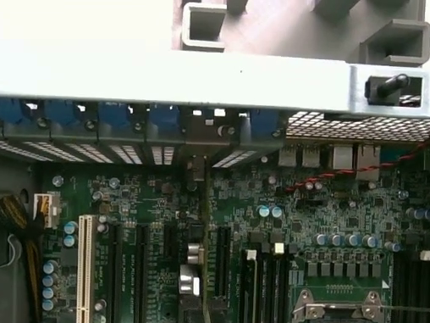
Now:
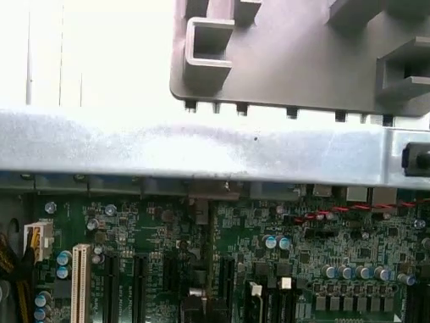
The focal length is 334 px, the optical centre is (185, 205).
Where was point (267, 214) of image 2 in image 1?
[260, 185]
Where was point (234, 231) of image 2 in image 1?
[230, 202]
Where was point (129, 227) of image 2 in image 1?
[132, 199]
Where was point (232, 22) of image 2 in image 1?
[224, 6]
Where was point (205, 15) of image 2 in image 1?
[200, 2]
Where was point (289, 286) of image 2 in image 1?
[281, 251]
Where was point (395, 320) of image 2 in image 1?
[383, 286]
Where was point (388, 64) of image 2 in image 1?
[370, 46]
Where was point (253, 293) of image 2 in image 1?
[248, 258]
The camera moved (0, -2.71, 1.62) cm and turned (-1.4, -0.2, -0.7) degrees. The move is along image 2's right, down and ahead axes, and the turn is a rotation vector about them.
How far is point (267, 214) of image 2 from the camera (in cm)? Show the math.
In image 1: (260, 185)
Lens distortion: small
Corrected for the turn = (260, 185) rotated by (1.4, 0.2, 0.7) degrees = (262, 178)
Parallax in y = 178 − 214 = -36 px
Pixels from centre = 178 − 205 = -27 px
Depth = (focal length × move down − pixels from centre × move ahead) ÷ parallax = (334 × (-2.71) − (-27) × 1.62) ÷ (-36) = (-905.14 − (-43.74)) ÷ (-36) = -861.4 ÷ (-36) = 23.9 cm
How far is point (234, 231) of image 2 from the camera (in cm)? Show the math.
In image 1: (230, 202)
Lens distortion: small
Corrected for the turn = (230, 202) rotated by (1.4, 0.2, 0.7) degrees = (231, 194)
Parallax in y = 194 − 231 = -37 px
Pixels from centre = 194 − 205 = -11 px
Depth = (focal length × move down − pixels from centre × move ahead) ÷ parallax = (334 × (-2.71) − (-11) × 1.62) ÷ (-37) = (-905.14 − (-17.82)) ÷ (-37) = -887.32 ÷ (-37) = 24.0 cm
